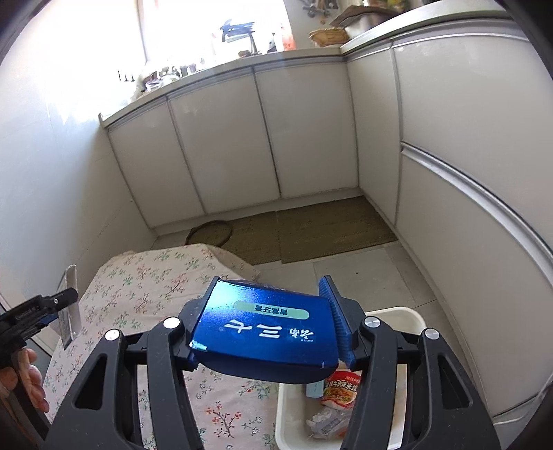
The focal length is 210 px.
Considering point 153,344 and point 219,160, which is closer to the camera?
point 153,344

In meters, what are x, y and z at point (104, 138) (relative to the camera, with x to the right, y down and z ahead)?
(-0.862, -0.461, 0.765)

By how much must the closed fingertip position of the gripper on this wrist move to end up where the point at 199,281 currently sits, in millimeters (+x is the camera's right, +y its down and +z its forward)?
(-161, 79, 307)

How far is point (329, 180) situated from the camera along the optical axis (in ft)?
3.267

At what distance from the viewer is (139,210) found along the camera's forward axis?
3.440 feet

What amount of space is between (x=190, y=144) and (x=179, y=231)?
0.532 m

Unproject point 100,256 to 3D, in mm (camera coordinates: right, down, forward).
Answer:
(-762, 120, 707)

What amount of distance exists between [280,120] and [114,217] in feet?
2.988

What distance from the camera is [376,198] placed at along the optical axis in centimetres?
81.7

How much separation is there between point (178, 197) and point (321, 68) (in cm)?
92.1

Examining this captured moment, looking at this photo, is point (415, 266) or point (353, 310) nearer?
point (353, 310)

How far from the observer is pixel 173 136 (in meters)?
0.841

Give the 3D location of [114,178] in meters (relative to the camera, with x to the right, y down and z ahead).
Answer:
(-0.814, -0.261, 0.858)

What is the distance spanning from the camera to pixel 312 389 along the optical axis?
316 millimetres

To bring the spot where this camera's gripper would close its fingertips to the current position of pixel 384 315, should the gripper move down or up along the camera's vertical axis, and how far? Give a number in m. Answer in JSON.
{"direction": "down", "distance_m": 0.100}

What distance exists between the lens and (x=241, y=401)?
217 millimetres

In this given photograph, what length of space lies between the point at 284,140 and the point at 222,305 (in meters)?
0.901

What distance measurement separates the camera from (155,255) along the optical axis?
20.99 inches

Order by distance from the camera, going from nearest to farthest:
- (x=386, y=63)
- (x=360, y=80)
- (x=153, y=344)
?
(x=153, y=344)
(x=386, y=63)
(x=360, y=80)

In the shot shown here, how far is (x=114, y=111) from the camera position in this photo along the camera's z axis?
0.811m

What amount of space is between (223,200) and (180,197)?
0.758 feet

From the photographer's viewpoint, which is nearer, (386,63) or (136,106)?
(386,63)

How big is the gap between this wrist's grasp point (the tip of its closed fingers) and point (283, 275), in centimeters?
64.5

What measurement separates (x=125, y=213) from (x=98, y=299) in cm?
65.0

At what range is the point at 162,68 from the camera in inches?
41.69

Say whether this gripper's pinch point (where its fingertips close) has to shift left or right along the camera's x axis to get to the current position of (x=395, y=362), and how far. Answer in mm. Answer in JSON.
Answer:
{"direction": "right", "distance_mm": 40}

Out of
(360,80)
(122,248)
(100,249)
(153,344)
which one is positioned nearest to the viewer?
(153,344)
